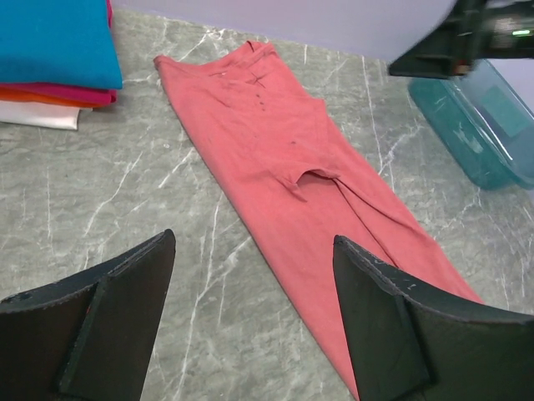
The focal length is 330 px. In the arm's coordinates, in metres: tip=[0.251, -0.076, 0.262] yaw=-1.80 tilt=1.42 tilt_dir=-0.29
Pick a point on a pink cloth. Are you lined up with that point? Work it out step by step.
Pink cloth: pixel (301, 188)
Spot straight below the gripper: (177, 327)
Error right in the picture ≈ 0.153 m
Error up in the picture ≈ 0.209 m
Picture right, in the arm's axes = (cos(yaw), sin(yaw)) = (cos(-1.80), sin(-1.80)) = (-0.227, -0.974)
Picture up, in the arm's axes = (-sin(yaw), cos(yaw)) = (0.974, -0.227)
Move = error right * picture right + error up * picture up = 0.153 * (-0.227, -0.974) + 0.209 * (0.974, -0.227) = (0.169, -0.196) m
Target = tip + move = (0.251, -0.076) + (0.169, -0.196) = (0.420, -0.272) m
Distance to move = sqrt(0.169^2 + (-0.196)^2) = 0.259 m
Lined up (within 0.02 m)? 0.259 >= 0.02, so no
